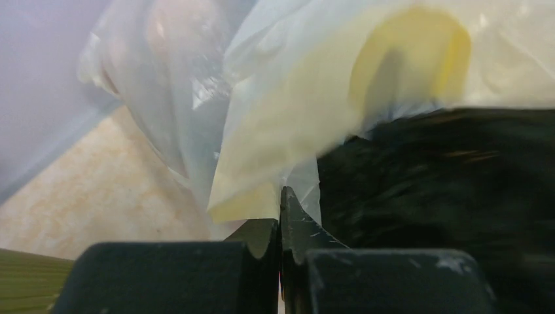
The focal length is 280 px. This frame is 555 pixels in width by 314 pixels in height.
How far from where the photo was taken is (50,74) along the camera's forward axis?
0.385 metres

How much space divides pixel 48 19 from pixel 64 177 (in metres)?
0.211

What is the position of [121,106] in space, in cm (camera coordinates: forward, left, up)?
(44.8, 25.7, 8.0)

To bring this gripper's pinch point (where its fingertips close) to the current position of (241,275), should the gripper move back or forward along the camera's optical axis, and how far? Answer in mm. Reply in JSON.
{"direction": "back", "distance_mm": 110}

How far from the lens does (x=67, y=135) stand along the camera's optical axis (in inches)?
17.24

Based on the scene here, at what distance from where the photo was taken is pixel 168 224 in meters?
0.372

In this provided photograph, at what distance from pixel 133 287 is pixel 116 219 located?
0.411 meters

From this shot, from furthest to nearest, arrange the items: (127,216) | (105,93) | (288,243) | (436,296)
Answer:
(105,93) → (127,216) → (288,243) → (436,296)

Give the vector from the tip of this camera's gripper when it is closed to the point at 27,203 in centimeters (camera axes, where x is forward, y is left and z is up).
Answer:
(24.9, 36.2, -4.6)

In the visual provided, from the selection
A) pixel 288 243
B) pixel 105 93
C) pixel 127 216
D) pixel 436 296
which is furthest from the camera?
pixel 105 93

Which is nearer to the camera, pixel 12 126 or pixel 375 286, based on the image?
pixel 375 286

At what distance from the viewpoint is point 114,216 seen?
14.99 inches

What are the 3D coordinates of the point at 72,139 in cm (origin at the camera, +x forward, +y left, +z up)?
(43.4, 32.6, 2.8)

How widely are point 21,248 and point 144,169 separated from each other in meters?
0.186

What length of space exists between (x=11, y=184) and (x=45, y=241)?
0.381 ft

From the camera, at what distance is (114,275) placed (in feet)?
0.105

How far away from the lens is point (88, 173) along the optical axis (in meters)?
0.409

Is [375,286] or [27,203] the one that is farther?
[27,203]

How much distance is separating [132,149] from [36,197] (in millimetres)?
148

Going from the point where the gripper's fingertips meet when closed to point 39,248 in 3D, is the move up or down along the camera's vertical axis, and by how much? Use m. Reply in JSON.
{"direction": "down", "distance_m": 0.102}

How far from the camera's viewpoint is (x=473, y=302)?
3.0 centimetres

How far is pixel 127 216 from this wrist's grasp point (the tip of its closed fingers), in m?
0.317

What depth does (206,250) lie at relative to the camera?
0.034 meters

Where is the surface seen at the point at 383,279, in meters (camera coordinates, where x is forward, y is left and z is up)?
(0.031, -0.011, -0.014)

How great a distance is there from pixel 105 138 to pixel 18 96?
0.364 feet

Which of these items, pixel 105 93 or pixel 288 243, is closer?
pixel 288 243

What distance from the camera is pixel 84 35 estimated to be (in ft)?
1.272
